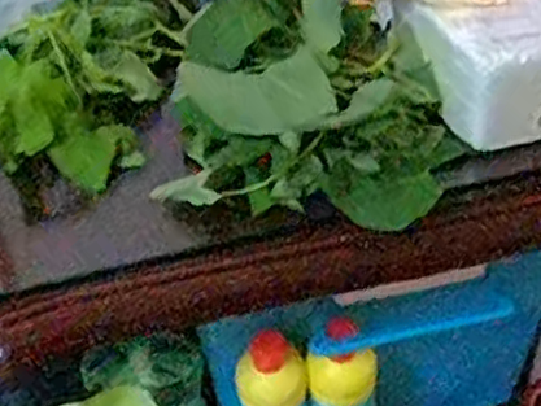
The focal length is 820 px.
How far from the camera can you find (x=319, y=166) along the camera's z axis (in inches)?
22.38

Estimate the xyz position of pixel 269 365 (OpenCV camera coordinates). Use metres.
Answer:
(-0.001, 0.133, 0.675)

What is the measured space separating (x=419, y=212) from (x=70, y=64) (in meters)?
0.303

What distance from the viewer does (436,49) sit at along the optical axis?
608mm

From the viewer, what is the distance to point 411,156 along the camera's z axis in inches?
22.49

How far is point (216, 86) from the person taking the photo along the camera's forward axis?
22.58 inches

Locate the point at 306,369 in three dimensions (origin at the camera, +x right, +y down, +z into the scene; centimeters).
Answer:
(3.0, 13.7, 67.7)

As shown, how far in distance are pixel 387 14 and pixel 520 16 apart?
105 mm

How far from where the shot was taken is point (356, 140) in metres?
0.565

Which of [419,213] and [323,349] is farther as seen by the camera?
[323,349]

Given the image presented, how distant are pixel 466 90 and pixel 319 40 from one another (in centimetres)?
11.1

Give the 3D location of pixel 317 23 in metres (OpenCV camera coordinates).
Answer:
(0.033, -0.127, 0.581)

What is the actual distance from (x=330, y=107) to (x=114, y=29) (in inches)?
9.59

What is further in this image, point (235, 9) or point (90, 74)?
point (90, 74)

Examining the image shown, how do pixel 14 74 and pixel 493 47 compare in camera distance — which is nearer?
pixel 493 47

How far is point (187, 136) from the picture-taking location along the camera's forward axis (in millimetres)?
633

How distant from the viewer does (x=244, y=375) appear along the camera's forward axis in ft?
2.216

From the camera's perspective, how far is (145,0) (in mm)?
739

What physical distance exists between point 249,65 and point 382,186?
0.125 m

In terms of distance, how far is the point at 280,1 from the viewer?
58.8 cm

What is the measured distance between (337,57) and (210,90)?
0.307 feet
